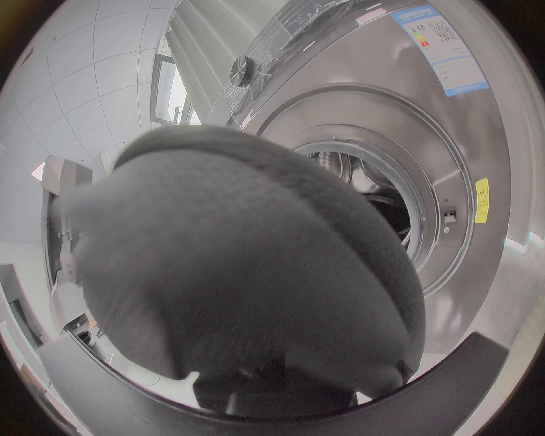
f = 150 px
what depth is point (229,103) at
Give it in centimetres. Looks like 25.6 cm.
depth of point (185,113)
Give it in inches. About 61.5 in from the camera.
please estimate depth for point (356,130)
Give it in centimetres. I'd estimate 15.6 cm.
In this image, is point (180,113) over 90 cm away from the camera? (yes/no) Yes
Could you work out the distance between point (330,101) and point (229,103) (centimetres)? Around 21.4 cm, point to point.
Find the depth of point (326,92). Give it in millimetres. Depth: 147 mm.
